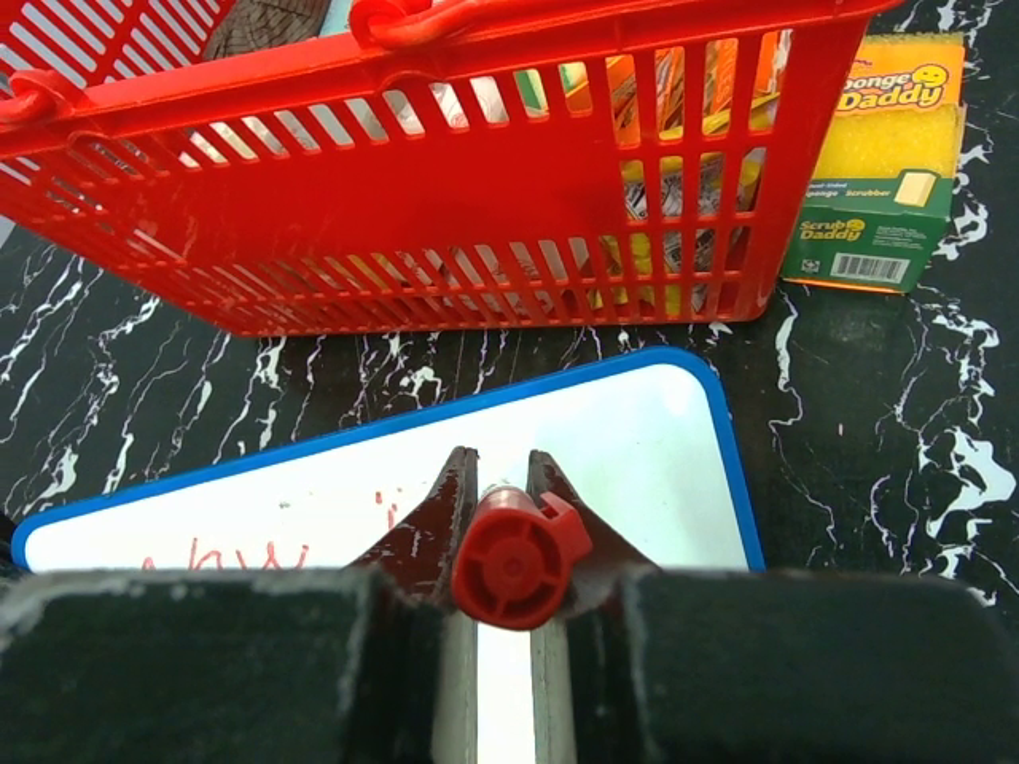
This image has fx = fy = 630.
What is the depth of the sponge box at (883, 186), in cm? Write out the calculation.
Physical span ≈ 13.9 cm
Edge pixels: (851, 287), (932, 35)
Span in the image = √((932 - 851)² + (287 - 35)²) = 265 px
Distance = focal length · physical span / span in the image = 630 · 13.9 / 265 = 33.0 cm
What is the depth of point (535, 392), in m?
0.217
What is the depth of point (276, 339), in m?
0.475
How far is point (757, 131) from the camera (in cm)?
21.8
